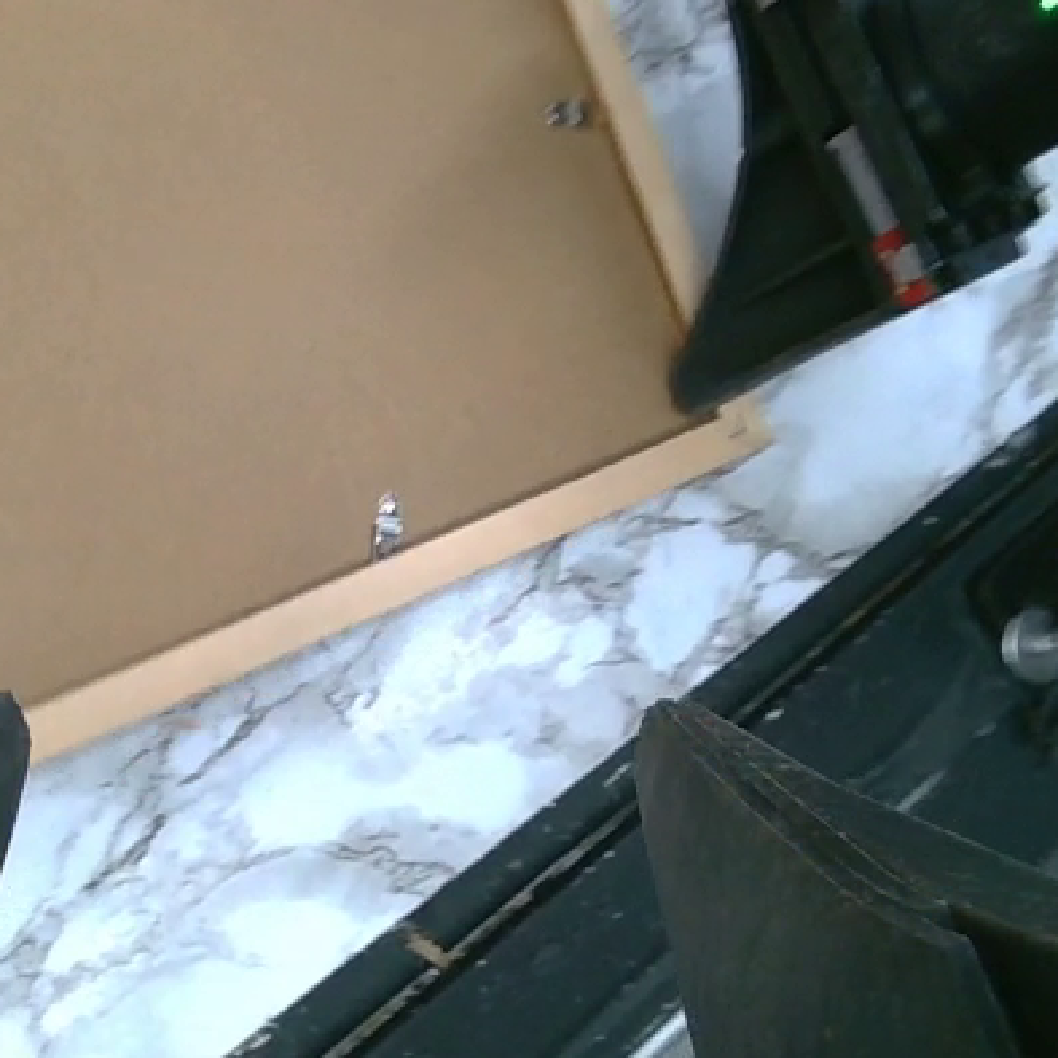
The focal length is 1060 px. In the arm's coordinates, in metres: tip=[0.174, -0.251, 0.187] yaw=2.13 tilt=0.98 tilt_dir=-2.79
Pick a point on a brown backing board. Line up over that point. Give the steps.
Brown backing board: pixel (1, 310)
Going straight down, the gripper lands at: (193, 702)
Error right in the picture ≈ -0.057 m
Error up in the picture ≈ 0.114 m
Picture right, in the arm's axes = (cos(yaw), sin(yaw)) = (cos(2.13), sin(2.13)) = (-0.531, 0.848)
Picture up, in the arm's axes = (-sin(yaw), cos(yaw)) = (-0.848, -0.531)
Move = error right × picture right + error up × picture up = -0.057 × (-0.531, 0.848) + 0.114 × (-0.848, -0.531) = (-0.066, -0.109) m
Target = tip + move = (0.174, -0.251) + (-0.066, -0.109) = (0.108, -0.360) m
Distance to move = √((-0.066)² + (-0.109)²) = 0.127 m
Lined up before moving (within 0.02 m)? 0.127 ≥ 0.02, so no
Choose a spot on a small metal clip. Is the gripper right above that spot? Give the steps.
Small metal clip: pixel (388, 516)
Going straight down, the gripper lands at: (193, 702)
Error right in the picture ≈ 0.060 m
Error up in the picture ≈ 0.058 m
Picture right, in the arm's axes = (cos(yaw), sin(yaw)) = (cos(2.13), sin(2.13)) = (-0.531, 0.848)
Picture up, in the arm's axes = (-sin(yaw), cos(yaw)) = (-0.848, -0.531)
Move = error right × picture right + error up × picture up = 0.060 × (-0.531, 0.848) + 0.058 × (-0.848, -0.531) = (-0.081, 0.020) m
Target = tip + move = (0.174, -0.251) + (-0.081, 0.020) = (0.093, -0.231) m
Distance to move = √((-0.081)² + 0.020²) = 0.083 m
Lined up (within 0.02 m)? 0.083 ≥ 0.02, so no
